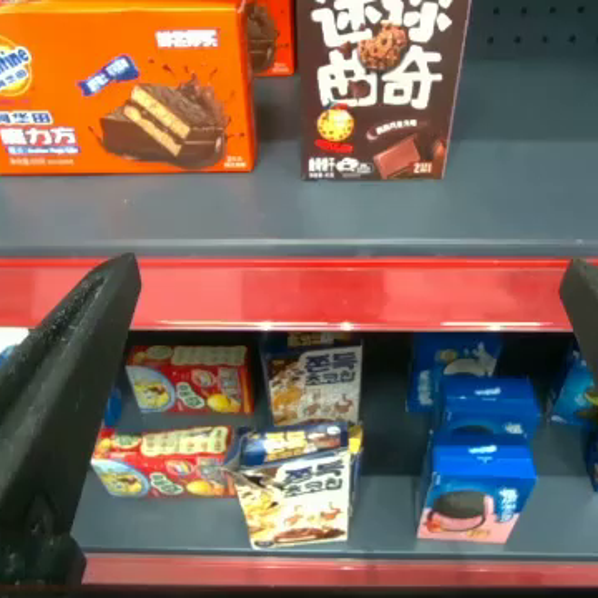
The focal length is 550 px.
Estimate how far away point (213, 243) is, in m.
0.30
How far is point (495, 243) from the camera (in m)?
0.29
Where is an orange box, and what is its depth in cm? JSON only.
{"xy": [102, 82], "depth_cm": 31.6}
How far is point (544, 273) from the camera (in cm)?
29.3
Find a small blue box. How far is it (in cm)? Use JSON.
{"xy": [490, 404], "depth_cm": 55.3}
